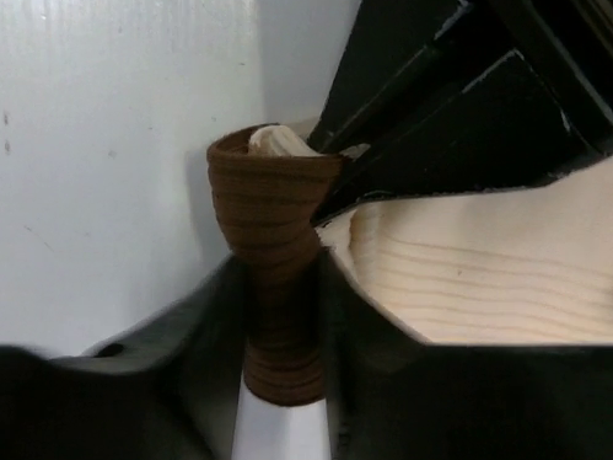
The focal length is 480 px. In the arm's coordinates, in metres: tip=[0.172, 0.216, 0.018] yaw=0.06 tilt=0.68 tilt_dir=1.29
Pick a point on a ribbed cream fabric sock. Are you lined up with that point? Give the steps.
Ribbed cream fabric sock: at (520, 267)
Going straight down, the gripper lands at: (282, 260)
Gap right in the image: about 0.088 m
Gap up in the image: about -0.012 m
Image right, in the arm's axes = (cos(yaw), sin(yaw)) = (cos(0.06), sin(0.06)) = (0.998, 0.060)
Image up, in the arm's axes = (-sin(yaw), cos(yaw)) = (-0.060, 0.998)
Move = gap right * image right + gap up * image up = 0.088 * (0.998, 0.060) + (-0.012) * (-0.060, 0.998) = (0.089, -0.007) m
Target = tip + move = (0.172, 0.216) + (0.089, -0.007) = (0.261, 0.209) m
Length of the move = sqrt(0.089^2 + (-0.007)^2) = 0.089 m
Lined up (within 0.02 m)? 0.089 >= 0.02, so no
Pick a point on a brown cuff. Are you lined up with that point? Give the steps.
Brown cuff: at (267, 197)
Going straight down, the gripper lands at: (282, 260)
Gap right in the image: about -0.008 m
Gap up in the image: about 0.026 m
Image right, in the arm's axes = (cos(yaw), sin(yaw)) = (cos(0.06), sin(0.06)) = (0.998, 0.060)
Image up, in the arm's axes = (-sin(yaw), cos(yaw)) = (-0.060, 0.998)
Move = gap right * image right + gap up * image up = -0.008 * (0.998, 0.060) + 0.026 * (-0.060, 0.998) = (-0.010, 0.025) m
Target = tip + move = (0.172, 0.216) + (-0.010, 0.025) = (0.162, 0.241) m
Length of the move = sqrt((-0.010)^2 + 0.025^2) = 0.027 m
Lined up (within 0.02 m)? 0.027 >= 0.02, so no
